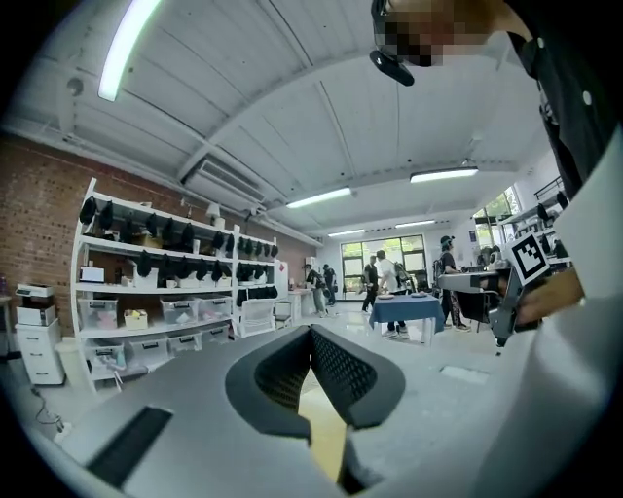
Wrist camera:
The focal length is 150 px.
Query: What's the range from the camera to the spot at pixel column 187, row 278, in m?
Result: 1.48 m
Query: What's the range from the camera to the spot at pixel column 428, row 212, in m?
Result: 3.45 m
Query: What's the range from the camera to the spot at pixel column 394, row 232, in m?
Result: 5.25 m
